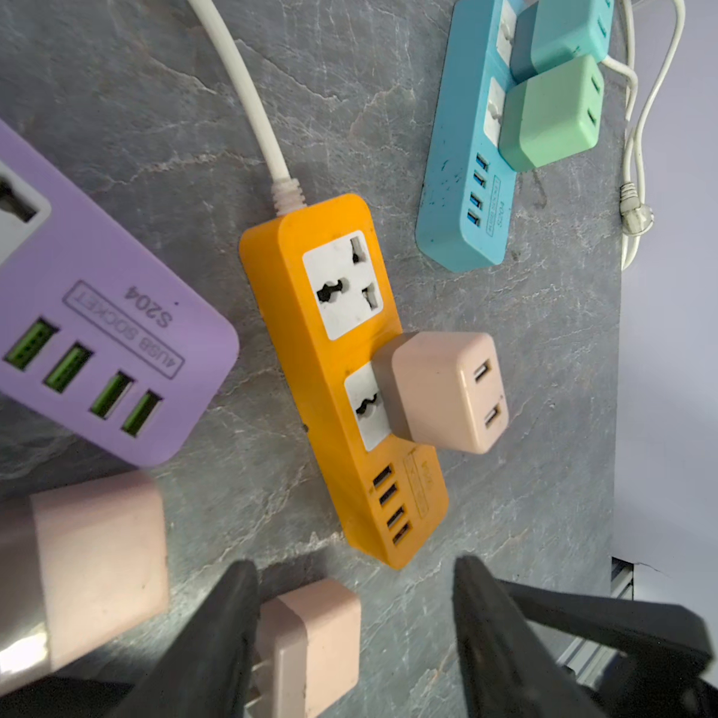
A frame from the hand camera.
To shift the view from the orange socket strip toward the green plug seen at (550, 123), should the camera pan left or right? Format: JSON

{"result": "right"}

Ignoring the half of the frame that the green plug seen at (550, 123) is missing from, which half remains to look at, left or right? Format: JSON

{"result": "right"}

